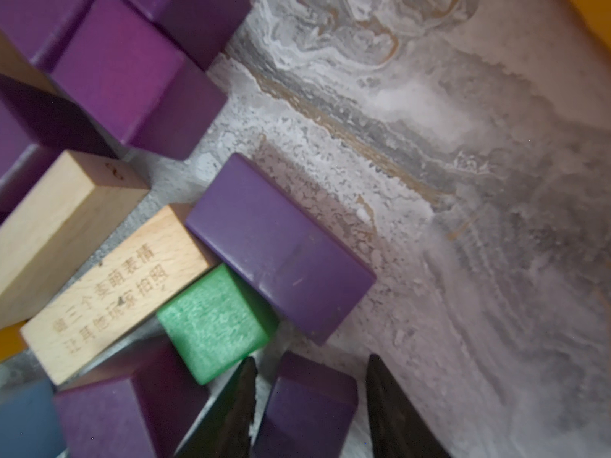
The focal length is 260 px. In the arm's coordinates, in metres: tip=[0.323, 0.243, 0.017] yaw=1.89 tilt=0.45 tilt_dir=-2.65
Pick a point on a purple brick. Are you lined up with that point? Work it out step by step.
Purple brick: pixel (307, 408)
Spot straight below the gripper: (308, 371)
Offset right in the image ≈ 0.001 m
Offset up in the image ≈ -0.003 m
Image right, in the arm's axes = (cos(yaw), sin(yaw)) = (cos(1.89), sin(1.89)) = (-0.314, 0.949)
Image up, in the arm's axes = (-sin(yaw), cos(yaw)) = (-0.949, -0.314)
Move = offset right × image right + offset up × image up = 0.001 × (-0.314, 0.949) + (-0.003) × (-0.949, -0.314) = (0.003, 0.002) m
Goal = tip + move = (0.323, 0.243) + (0.003, 0.002) = (0.326, 0.245) m
Length of the move = √(0.003² + 0.002²) = 0.004 m
Lined up (within 0.02 m)? 0.004 < 0.02, so yes
